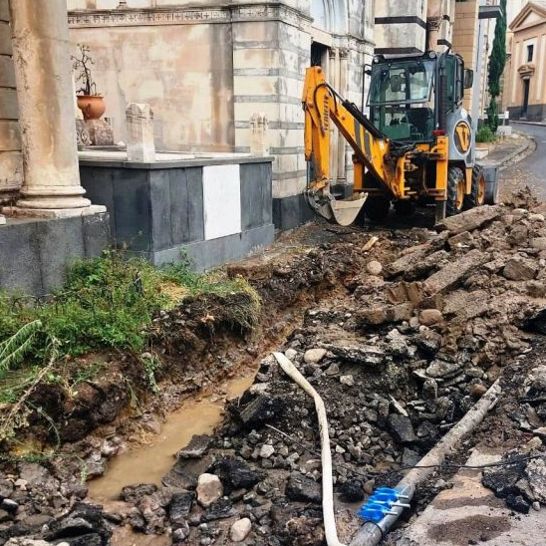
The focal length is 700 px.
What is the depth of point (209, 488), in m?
5.19
